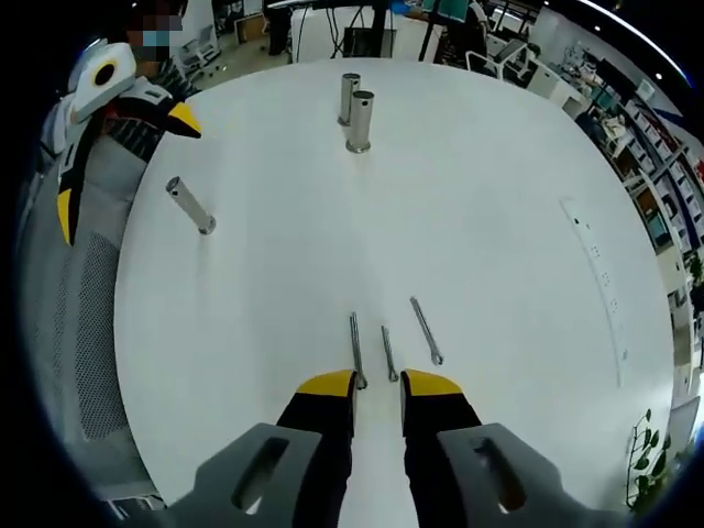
<question>Say the depth of the point at column 227, row 209. [cm]</question>
<answer>Somewhere near 18.0 centimeters.</answer>
<question>The point at column 450, row 307 — depth (cm)?</question>
<answer>It's 16.5 centimeters away.</answer>
<question>i need the depth for the point at column 418, row 131
[cm]</question>
<answer>Roughly 24.2 centimeters from the viewpoint.</answer>
<question>How far is the point at column 338, row 150 from me, looking through this camera (cm)?</question>
<answer>The point at column 338, row 150 sits about 21.6 centimeters away.</answer>
<question>distance from camera to the point at column 320, row 251 (cm)?</question>
<answer>17.2 centimeters from the camera.</answer>
